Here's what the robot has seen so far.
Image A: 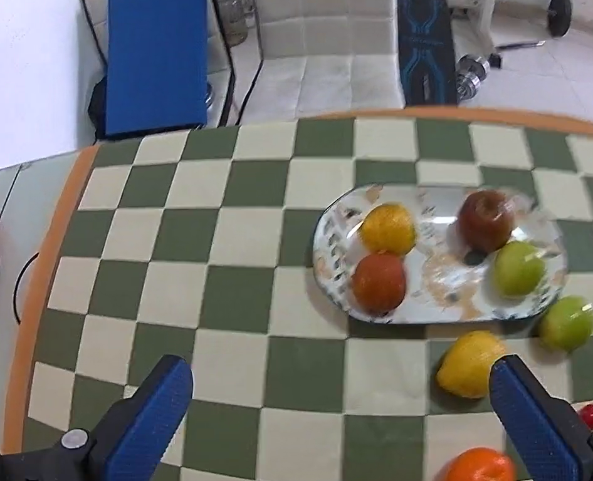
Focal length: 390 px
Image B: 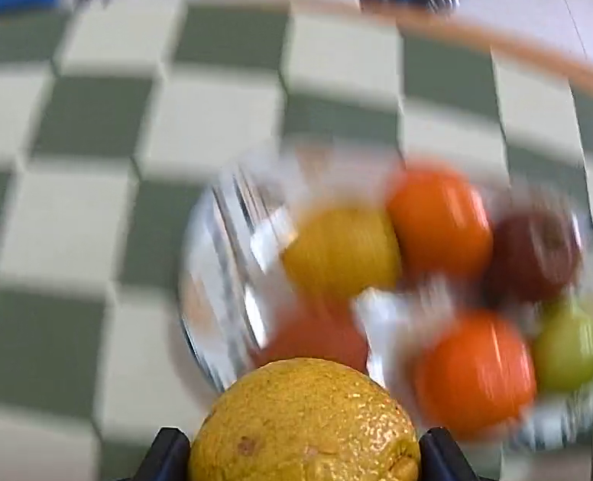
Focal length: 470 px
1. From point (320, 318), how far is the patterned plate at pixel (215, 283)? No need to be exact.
The distance is about 6 cm.
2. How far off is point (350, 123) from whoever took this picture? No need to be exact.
Approximately 31 cm.
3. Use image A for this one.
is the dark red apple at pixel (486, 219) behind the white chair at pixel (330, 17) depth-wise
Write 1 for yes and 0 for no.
0
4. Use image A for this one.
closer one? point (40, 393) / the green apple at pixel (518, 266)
Pretty sure it's the green apple at pixel (518, 266).
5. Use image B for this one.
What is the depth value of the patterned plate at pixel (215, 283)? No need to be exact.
It's roughly 24 cm from the lens.
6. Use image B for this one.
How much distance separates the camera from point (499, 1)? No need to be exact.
About 143 cm.
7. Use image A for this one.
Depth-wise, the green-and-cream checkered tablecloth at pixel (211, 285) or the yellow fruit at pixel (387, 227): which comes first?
The yellow fruit is the nearer one.
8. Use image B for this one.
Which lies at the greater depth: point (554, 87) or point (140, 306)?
Point (554, 87) is further away.
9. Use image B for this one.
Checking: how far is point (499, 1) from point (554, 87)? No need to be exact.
Approximately 140 cm.
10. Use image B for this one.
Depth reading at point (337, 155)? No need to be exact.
It's roughly 27 cm from the lens.
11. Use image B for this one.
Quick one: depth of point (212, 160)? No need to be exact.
29 cm from the camera.
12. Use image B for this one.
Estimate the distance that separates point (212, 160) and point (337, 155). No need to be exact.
approx 8 cm
